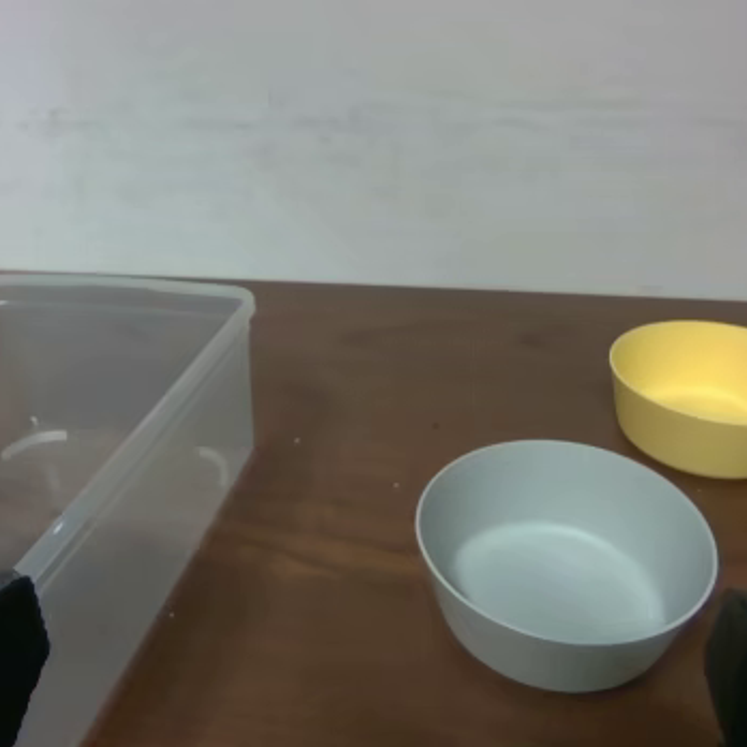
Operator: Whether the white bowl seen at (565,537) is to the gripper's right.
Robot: yes
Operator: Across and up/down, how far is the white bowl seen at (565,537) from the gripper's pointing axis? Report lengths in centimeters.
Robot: right 9.8 cm / down 14.2 cm
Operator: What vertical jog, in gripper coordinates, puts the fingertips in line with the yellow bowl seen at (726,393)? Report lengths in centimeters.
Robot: down 11.8 cm
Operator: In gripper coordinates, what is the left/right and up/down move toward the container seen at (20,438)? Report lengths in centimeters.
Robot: left 21.6 cm / down 13.9 cm
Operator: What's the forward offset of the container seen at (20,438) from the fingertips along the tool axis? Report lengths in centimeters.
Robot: ~30.4 cm
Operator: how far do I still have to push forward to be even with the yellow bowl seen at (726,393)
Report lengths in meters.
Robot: ~0.330 m
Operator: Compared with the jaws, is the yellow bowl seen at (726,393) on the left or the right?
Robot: right
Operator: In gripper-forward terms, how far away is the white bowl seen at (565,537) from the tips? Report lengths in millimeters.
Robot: ~211 mm
